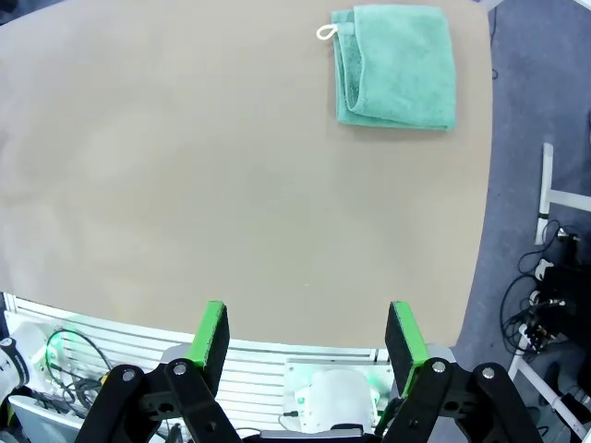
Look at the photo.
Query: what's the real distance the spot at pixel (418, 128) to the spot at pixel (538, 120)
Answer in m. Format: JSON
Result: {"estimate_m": 1.35}
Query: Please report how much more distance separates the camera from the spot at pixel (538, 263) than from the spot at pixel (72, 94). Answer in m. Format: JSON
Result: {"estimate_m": 0.94}
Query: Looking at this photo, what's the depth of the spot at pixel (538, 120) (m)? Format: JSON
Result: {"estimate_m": 1.27}
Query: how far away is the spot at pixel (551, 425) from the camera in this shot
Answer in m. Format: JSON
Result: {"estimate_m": 1.61}
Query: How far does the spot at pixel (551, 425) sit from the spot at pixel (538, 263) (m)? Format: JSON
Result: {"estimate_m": 1.42}
